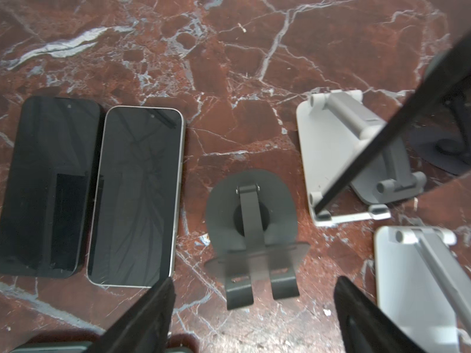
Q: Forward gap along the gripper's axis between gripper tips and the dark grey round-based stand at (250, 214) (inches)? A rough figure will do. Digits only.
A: 3
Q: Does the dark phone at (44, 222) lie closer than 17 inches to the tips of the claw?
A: Yes
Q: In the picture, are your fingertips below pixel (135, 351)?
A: No
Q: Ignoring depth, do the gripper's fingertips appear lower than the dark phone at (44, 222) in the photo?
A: Yes
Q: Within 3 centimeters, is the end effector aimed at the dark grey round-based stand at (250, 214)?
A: Yes
